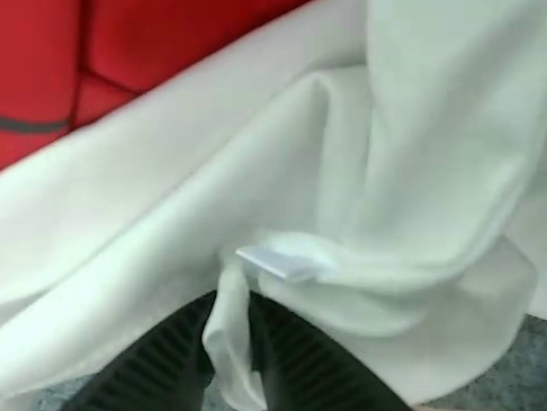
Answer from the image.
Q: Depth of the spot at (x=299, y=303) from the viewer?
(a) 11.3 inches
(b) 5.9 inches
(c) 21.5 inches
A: (b) 5.9 inches
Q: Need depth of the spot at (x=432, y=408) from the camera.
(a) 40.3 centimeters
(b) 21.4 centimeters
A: (b) 21.4 centimeters
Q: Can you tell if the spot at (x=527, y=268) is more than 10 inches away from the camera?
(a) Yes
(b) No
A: (b) No
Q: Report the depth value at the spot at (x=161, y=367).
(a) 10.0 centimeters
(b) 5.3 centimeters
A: (a) 10.0 centimeters
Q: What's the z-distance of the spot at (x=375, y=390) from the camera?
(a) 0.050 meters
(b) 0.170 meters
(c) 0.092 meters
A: (c) 0.092 meters
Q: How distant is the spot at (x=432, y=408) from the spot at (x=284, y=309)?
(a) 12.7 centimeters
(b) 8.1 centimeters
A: (a) 12.7 centimeters
